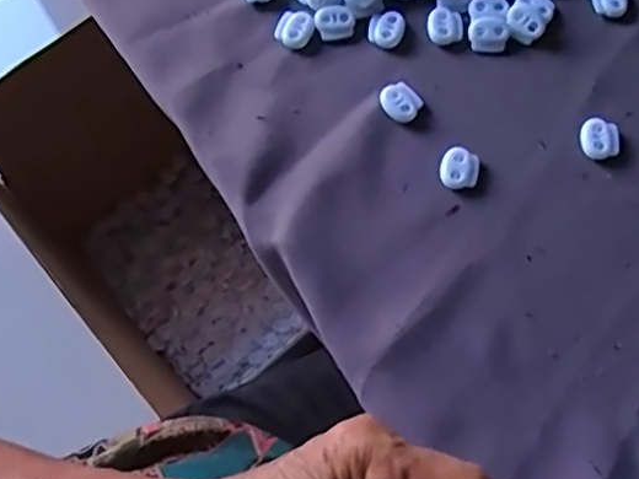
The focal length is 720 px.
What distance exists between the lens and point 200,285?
0.870 metres

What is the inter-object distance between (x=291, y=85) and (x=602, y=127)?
0.539 feet

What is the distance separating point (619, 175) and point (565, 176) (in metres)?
0.028

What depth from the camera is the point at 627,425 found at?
0.319 meters

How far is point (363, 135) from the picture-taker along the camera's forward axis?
372 mm

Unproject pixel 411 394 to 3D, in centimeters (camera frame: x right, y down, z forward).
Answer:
(4.3, 7.2, 33.1)

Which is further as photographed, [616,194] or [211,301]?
[211,301]

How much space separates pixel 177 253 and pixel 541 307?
0.615 m

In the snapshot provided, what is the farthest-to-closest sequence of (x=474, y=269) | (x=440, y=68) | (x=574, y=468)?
1. (x=440, y=68)
2. (x=474, y=269)
3. (x=574, y=468)

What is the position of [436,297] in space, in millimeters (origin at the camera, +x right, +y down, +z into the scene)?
(57, 28, 343)

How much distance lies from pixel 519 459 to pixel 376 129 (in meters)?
0.176

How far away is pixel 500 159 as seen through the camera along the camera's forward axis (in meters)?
0.365

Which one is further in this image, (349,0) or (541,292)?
(349,0)

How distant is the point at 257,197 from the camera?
1.201ft

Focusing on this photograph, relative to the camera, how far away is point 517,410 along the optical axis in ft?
1.062

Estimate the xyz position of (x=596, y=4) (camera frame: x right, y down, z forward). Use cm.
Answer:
(15.4, -13.1, 38.9)

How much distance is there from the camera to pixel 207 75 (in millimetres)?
390

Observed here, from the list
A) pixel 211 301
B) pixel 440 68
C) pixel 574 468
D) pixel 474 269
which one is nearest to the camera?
pixel 574 468

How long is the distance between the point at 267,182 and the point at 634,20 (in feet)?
0.728

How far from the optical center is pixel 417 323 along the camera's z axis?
33.9cm

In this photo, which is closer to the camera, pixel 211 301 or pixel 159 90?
pixel 159 90

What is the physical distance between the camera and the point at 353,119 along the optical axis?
14.79 inches

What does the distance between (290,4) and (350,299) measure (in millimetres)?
170
